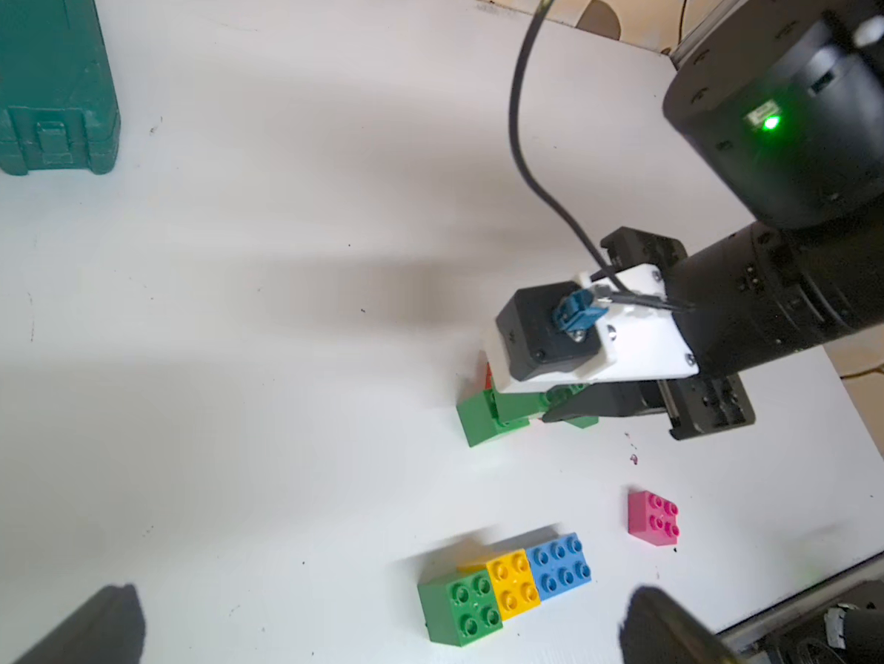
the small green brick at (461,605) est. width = 0.045 meters
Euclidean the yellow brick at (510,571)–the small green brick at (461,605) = 0.038 meters
